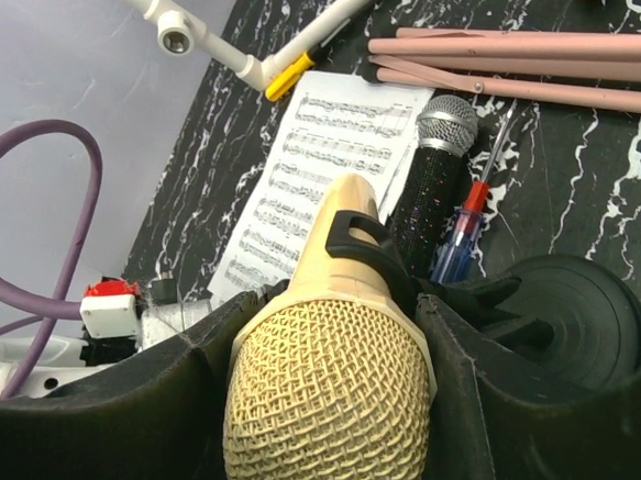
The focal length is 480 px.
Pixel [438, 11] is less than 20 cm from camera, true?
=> nope
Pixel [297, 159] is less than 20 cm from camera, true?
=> nope
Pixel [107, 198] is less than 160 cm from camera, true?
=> yep
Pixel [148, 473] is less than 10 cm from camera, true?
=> yep
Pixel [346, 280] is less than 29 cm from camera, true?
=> yep
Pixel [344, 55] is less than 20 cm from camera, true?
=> nope
